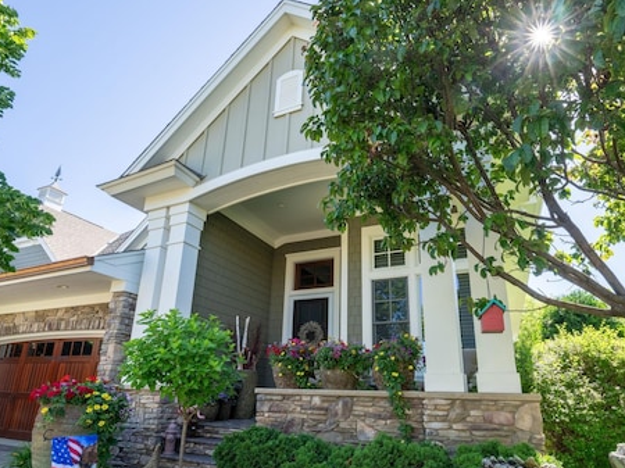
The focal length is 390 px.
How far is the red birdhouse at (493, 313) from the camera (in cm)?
410.2
